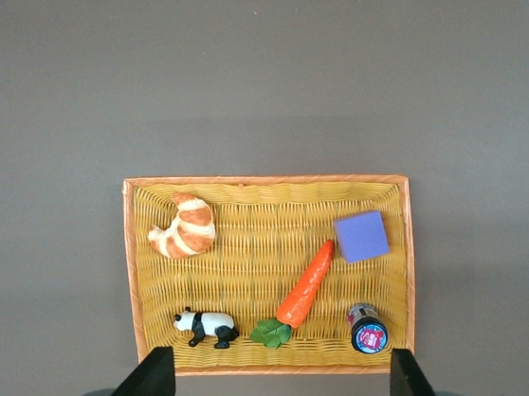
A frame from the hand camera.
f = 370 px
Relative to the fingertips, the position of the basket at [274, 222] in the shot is higher.
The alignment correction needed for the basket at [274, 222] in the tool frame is 1.5in to the left and 1.6in up.
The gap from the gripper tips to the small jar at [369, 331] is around 13.8in.
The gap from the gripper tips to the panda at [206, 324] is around 16.2in.
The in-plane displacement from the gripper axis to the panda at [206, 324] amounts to 5.4in to the left and 4.3in down.
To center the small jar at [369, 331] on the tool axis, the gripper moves 3.8in to the right and 3.9in down.
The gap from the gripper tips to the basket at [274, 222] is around 16.2in.
